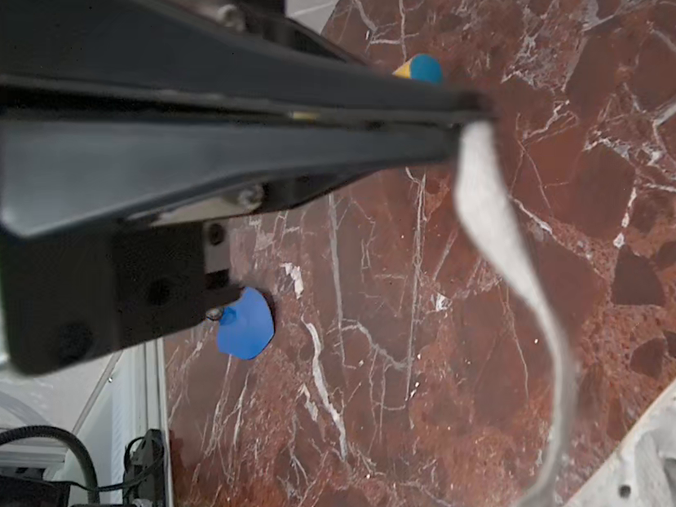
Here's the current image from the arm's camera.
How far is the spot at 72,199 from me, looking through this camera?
0.107 m
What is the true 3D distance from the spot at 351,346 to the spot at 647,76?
0.250 m
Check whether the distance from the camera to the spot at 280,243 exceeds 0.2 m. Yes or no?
yes
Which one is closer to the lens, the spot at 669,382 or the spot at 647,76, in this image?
the spot at 669,382
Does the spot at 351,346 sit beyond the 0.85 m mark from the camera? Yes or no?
no
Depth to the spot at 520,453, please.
0.252 m
